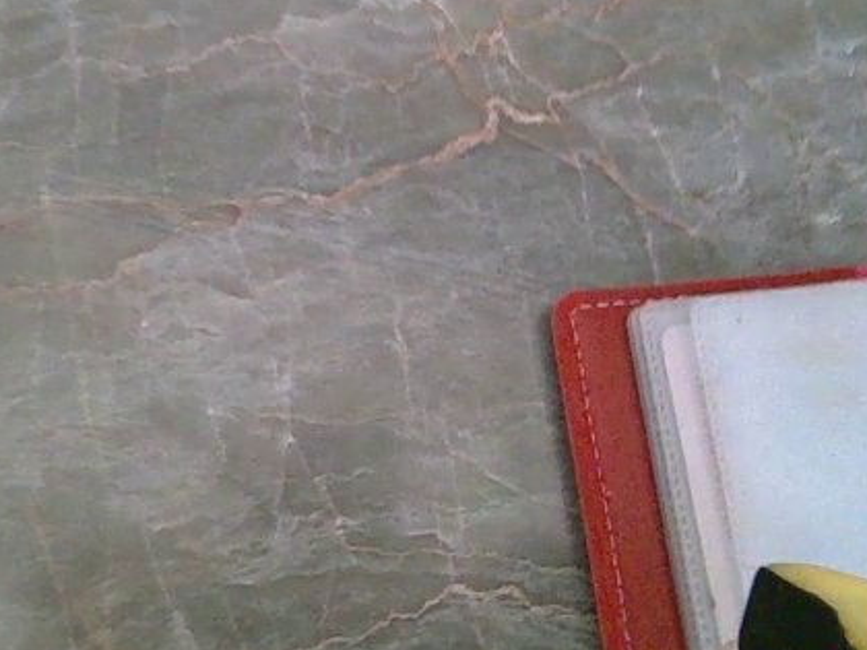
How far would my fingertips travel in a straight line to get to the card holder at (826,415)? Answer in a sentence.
The Euclidean distance from the gripper fingertips to the card holder is 9.7 cm.

